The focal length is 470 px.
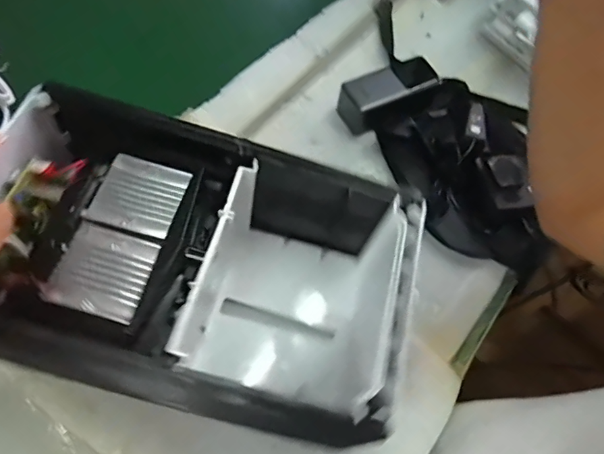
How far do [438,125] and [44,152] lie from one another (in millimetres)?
439

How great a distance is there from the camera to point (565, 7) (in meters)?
0.228

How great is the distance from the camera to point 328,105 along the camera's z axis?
25.21 inches

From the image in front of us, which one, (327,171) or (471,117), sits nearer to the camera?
(327,171)

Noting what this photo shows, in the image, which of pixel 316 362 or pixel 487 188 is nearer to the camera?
pixel 316 362

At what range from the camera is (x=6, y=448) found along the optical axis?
388 millimetres

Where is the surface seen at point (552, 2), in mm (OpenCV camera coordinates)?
(123, -110, 230)

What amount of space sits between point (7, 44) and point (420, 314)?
0.645m

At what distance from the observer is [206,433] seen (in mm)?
416

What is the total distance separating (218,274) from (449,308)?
262 mm

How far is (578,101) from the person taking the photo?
291 millimetres

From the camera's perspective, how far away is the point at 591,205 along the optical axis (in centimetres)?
36.4

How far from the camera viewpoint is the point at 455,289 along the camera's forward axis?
537mm

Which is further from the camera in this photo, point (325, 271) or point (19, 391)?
point (325, 271)

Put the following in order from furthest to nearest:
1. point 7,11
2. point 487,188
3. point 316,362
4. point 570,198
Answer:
point 7,11, point 487,188, point 316,362, point 570,198

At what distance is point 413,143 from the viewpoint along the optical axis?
0.586 meters

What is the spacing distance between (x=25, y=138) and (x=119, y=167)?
0.261ft

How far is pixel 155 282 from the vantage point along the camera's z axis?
35.4cm

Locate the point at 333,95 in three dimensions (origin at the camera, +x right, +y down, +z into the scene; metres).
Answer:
(0.043, -0.179, 0.645)

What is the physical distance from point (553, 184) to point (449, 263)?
20.4cm

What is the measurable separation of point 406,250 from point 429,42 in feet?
1.704

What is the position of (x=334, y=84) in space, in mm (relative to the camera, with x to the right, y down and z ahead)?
(45, -195, 650)

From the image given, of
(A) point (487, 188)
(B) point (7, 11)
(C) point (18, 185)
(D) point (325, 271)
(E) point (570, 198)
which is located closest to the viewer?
(E) point (570, 198)
